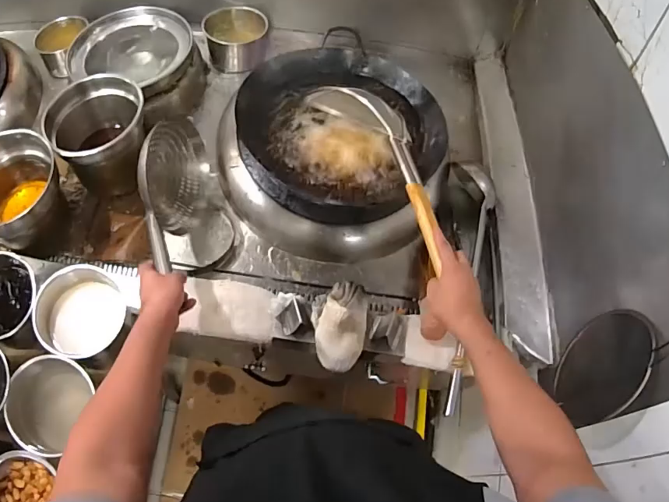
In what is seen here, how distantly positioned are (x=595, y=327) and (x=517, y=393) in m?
0.251

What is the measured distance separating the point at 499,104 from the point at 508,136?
0.103 m

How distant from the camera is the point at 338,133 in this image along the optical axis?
37.34 inches

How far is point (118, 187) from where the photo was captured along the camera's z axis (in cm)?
96.9

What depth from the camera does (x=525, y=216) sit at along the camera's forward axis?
100.2 cm

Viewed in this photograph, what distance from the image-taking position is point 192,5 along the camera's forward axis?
3.763 feet

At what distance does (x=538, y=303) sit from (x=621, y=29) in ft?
1.811

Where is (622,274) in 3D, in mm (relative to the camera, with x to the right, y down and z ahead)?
(494, 44, 704)

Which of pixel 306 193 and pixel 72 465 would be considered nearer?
pixel 72 465

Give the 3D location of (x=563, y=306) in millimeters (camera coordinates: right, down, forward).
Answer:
(455, 110, 862)

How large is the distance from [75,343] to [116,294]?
0.124 m

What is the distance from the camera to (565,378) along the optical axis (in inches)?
27.40

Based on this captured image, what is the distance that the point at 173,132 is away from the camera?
0.872 meters

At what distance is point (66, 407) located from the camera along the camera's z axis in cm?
68.3

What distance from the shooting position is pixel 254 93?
2.972 ft

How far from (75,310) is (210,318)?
24.6cm

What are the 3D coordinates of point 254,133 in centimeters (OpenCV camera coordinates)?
(-15.1, -22.6, 89.0)

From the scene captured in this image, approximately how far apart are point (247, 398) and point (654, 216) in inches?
48.31

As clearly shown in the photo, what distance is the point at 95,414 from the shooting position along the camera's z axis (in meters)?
0.446
